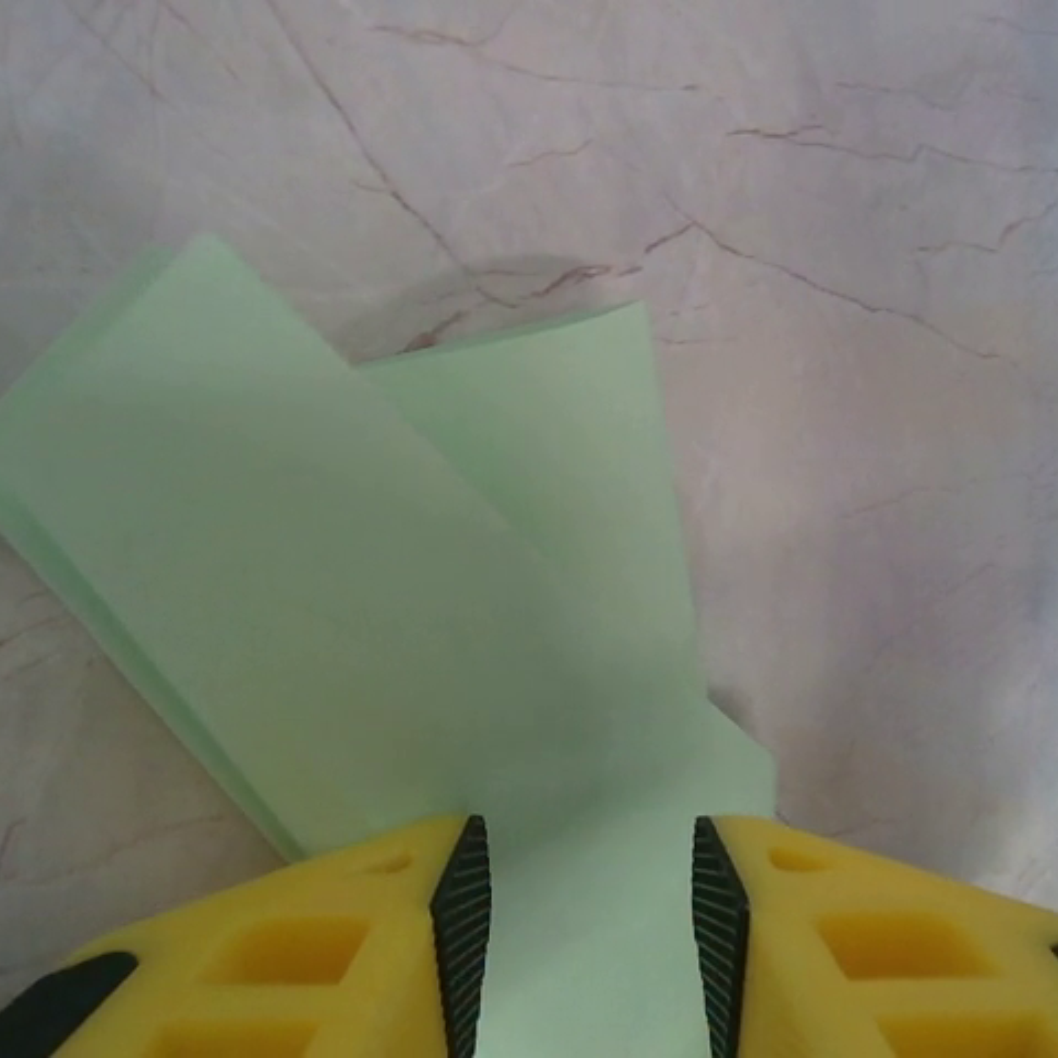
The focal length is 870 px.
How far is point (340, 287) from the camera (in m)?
0.084
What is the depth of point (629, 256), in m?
0.109
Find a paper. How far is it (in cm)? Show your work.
Pixel: (378, 655)
Endpoints: (250, 809), (563, 534)
Size in pixels = sqrt((563 - 250)**2 + (809 - 534)**2) = 417 px
Physical size ~ 4.3 cm
Distance = focal length * physical size / size in pixels = 870 * 4.3 / 417 = 9.0 cm
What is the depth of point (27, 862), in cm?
7.1
